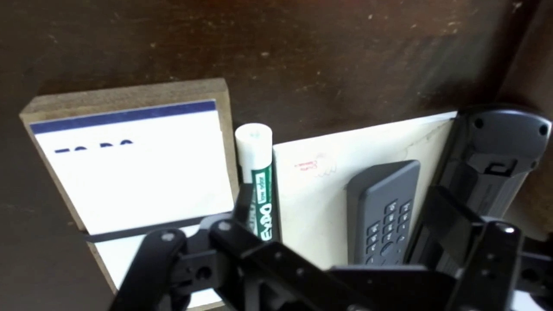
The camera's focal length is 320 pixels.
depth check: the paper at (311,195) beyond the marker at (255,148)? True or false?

true

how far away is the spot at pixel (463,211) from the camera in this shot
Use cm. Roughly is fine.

13 cm

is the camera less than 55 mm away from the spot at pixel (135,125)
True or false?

false

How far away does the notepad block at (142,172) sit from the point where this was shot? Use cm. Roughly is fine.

14 cm

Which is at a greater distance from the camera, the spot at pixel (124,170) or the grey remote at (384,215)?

the grey remote at (384,215)

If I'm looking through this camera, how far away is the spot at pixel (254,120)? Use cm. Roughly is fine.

17 cm

